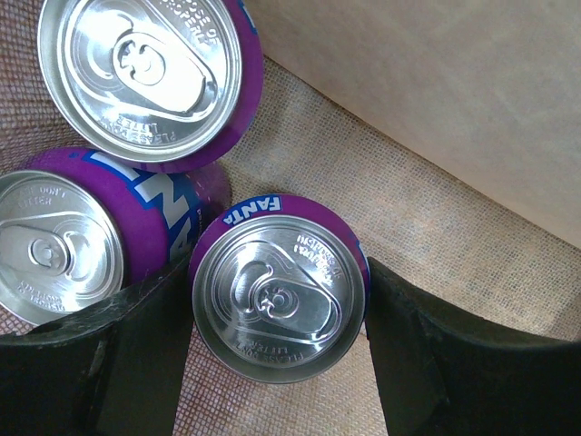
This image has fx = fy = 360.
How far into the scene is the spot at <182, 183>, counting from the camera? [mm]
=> 138 mm
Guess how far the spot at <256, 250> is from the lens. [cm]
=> 10.5 cm
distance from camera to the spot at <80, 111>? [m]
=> 0.099 m
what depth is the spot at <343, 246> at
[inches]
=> 4.2 in
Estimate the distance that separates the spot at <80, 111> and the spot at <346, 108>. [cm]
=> 13.6 cm
